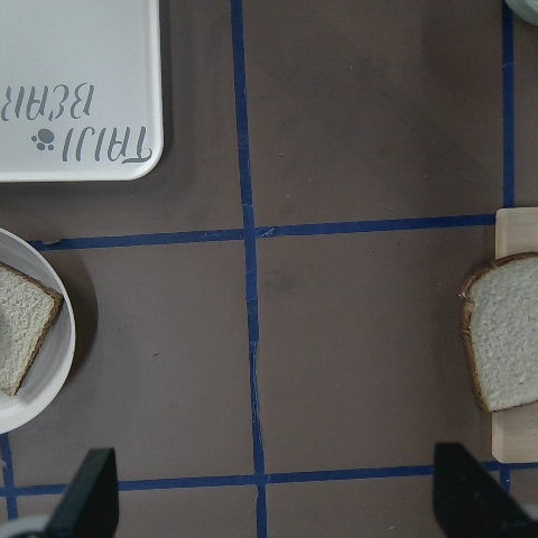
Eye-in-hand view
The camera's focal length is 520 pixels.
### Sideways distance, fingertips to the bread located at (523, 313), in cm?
Right: 24.4 cm.

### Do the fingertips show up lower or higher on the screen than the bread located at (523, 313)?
Lower.

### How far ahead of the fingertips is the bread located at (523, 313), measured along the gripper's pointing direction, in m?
0.300 m.

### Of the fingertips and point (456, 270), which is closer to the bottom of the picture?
The fingertips.

